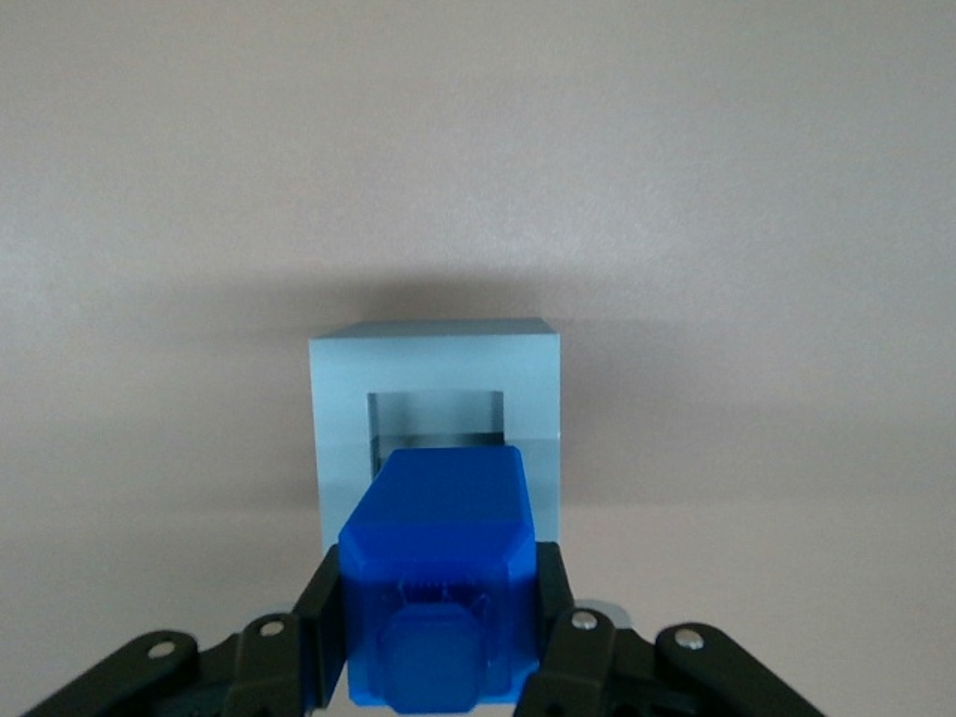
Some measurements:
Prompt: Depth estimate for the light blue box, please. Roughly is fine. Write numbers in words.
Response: two hundred eleven millimetres

